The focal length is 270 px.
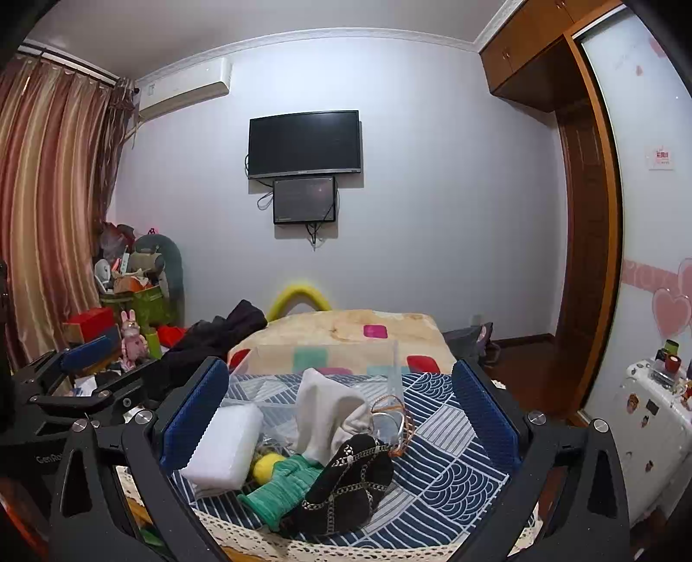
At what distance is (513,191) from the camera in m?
1.594

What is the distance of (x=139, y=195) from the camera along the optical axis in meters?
1.641

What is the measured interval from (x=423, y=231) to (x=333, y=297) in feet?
2.458

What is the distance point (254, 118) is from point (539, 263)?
2418 millimetres

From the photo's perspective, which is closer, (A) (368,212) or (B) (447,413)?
(B) (447,413)

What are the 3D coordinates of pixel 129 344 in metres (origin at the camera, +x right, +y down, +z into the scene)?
(-0.964, 0.264, 0.933)

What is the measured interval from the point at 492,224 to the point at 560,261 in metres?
0.802

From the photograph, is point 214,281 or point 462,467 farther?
point 214,281

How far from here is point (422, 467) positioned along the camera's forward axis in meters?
0.263

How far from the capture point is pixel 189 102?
148.5cm

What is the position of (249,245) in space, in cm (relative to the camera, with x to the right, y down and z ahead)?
(-60.3, -28.5, 172.8)

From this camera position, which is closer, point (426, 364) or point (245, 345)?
point (426, 364)

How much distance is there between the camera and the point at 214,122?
1533 millimetres

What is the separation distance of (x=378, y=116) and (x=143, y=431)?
6.279 ft

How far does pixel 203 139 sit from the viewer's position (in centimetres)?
156.0

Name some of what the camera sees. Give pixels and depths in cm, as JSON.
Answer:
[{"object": "foam block", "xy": [224, 450], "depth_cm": 23.3}]

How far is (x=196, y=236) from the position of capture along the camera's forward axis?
1713 mm

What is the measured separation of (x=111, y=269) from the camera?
4.861 feet
